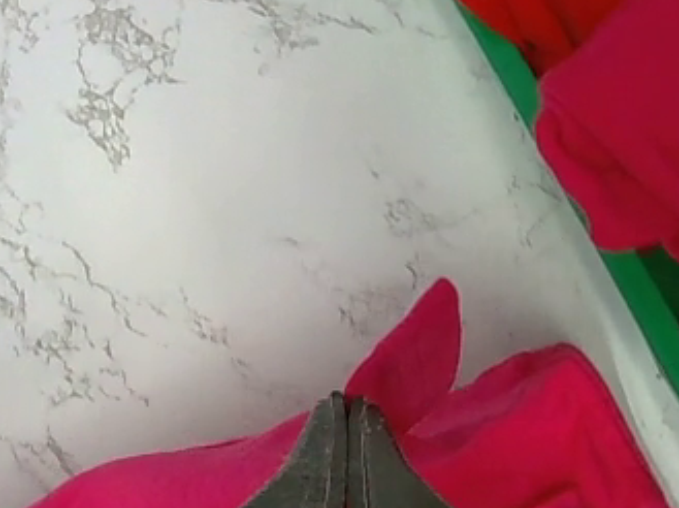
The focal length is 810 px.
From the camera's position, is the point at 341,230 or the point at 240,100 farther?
the point at 240,100

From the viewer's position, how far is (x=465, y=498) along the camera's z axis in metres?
0.32

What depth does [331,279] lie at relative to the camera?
14.49 inches

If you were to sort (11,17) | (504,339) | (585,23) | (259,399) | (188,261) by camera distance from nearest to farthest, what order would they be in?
1. (585,23)
2. (504,339)
3. (259,399)
4. (188,261)
5. (11,17)

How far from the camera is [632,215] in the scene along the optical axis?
21.2 centimetres

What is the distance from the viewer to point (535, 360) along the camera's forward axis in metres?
0.33

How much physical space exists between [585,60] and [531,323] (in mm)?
146

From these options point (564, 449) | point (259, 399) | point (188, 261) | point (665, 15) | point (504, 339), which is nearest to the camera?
point (665, 15)

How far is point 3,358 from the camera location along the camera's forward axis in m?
0.41

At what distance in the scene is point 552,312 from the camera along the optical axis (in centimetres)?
33.7

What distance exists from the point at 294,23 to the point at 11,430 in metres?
0.24

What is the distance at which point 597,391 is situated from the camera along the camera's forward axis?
318 millimetres

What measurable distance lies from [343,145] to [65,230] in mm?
151

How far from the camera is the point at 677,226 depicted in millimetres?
211

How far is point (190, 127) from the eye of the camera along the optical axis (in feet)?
1.34

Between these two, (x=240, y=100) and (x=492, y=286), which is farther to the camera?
(x=240, y=100)

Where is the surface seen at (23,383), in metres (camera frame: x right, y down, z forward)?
(-0.157, 0.065, 0.401)

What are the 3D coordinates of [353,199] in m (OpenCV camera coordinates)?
(0.007, -0.025, 0.375)

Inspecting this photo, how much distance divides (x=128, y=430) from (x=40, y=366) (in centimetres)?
6.0

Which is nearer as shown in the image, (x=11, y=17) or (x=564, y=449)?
(x=564, y=449)

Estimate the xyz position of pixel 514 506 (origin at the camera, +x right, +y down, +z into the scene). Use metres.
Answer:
(0.070, 0.101, 0.315)

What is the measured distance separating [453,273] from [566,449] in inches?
3.49

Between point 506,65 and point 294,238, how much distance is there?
0.422 feet
